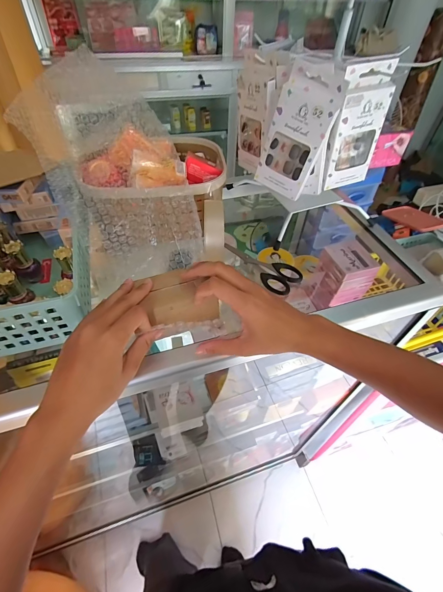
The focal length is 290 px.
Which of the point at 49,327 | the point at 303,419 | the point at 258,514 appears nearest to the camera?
the point at 49,327

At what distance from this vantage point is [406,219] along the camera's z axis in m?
0.85

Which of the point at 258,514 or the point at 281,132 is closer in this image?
the point at 281,132

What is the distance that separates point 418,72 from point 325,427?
2.27 m

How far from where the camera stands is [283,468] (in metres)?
1.18

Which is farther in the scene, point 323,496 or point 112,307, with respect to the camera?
point 323,496

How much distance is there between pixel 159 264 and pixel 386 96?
1.141 feet

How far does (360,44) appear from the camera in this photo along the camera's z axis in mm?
1597

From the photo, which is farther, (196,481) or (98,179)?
(196,481)

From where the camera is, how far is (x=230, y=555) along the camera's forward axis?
1.01 m

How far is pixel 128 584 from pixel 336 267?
1.21 m

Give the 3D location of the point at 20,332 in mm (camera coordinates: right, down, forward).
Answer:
(-212, 38, 311)

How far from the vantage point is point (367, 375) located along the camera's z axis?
313mm

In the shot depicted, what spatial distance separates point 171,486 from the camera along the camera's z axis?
94.9 centimetres

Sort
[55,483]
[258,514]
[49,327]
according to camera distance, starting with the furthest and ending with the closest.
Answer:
[258,514], [49,327], [55,483]

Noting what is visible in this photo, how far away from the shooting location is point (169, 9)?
1449 mm

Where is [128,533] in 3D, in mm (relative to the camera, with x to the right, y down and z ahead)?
(-334, 847, 1052)

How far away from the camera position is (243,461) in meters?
1.01

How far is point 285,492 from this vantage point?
1131mm

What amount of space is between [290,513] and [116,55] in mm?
2163

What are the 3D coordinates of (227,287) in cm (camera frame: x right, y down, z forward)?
(0.6, -0.8, 29.1)

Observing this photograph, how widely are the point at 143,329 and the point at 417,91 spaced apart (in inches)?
99.49

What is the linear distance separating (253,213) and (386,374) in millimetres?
1870
